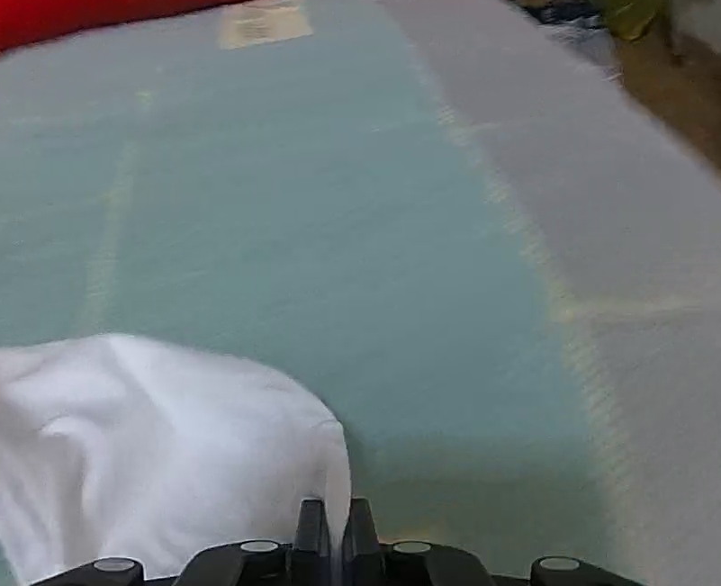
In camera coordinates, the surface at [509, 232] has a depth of 29.2 cm.
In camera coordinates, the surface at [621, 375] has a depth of 22.5 cm.
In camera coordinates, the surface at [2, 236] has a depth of 32.3 cm.
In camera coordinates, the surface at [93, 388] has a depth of 18.6 cm.
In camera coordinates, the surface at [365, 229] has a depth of 29.9 cm.
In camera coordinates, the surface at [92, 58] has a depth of 53.3 cm.
